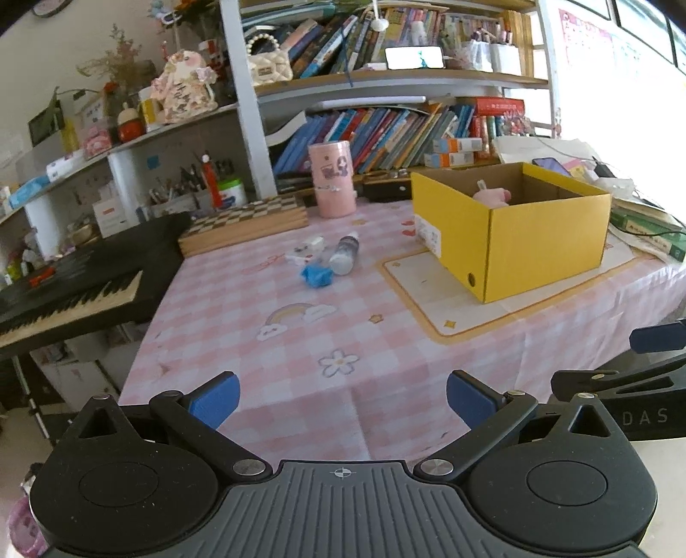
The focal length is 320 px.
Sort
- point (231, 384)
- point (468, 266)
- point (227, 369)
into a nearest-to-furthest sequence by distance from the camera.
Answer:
point (231, 384), point (227, 369), point (468, 266)

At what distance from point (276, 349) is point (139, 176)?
0.873 m

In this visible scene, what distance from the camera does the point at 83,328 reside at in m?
0.493

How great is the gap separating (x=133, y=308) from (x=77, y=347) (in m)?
0.721

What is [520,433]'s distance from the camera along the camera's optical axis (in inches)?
3.10

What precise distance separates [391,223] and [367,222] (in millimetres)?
51

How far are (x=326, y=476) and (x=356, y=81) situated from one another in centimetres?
87.1

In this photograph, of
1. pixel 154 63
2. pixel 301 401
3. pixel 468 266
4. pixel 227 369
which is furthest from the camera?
pixel 154 63

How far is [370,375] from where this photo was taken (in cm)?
29.9

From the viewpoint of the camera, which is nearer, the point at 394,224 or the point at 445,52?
the point at 394,224

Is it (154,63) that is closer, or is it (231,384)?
(231,384)

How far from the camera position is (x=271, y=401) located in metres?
0.286

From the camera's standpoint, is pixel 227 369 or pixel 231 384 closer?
pixel 231 384

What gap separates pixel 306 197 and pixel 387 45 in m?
0.506

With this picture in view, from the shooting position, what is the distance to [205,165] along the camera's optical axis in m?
0.705

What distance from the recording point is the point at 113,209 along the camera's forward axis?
0.752m

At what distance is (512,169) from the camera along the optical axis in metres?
0.500

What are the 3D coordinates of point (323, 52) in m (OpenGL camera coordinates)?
(-0.056, 0.621, -0.648)

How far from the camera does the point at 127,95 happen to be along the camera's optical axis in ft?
2.067

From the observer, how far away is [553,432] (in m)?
0.064

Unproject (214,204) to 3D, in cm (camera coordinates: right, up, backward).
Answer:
(-33.6, 23.5, -75.7)

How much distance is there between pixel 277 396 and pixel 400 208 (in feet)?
1.718

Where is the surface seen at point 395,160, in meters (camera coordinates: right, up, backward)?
(0.149, 0.392, -0.870)
